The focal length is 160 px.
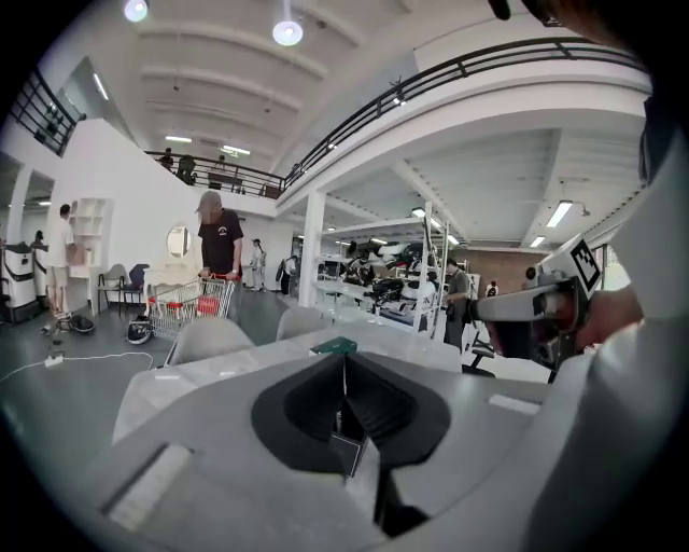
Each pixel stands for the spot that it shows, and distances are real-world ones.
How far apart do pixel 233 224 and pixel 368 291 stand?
5.277 feet

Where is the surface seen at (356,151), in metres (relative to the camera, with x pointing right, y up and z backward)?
(0.163, 1.689, -1.930)

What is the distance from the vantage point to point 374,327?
0.998 meters

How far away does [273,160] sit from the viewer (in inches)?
253.21

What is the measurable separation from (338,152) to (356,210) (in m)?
2.151

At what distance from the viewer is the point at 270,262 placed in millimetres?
5817

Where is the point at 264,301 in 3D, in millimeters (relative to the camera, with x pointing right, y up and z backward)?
(-2177, -747, -4084)

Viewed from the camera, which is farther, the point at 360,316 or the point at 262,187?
the point at 262,187

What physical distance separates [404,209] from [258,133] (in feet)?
22.397

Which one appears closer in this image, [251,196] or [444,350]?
[444,350]

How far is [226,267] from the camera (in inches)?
56.06

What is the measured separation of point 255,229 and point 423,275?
576.2 centimetres

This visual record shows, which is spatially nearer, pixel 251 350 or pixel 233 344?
pixel 251 350

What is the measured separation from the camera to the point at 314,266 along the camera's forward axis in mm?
2967

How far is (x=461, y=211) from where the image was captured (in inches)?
134.26

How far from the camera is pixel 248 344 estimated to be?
692mm

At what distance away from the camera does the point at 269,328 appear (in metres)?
2.528
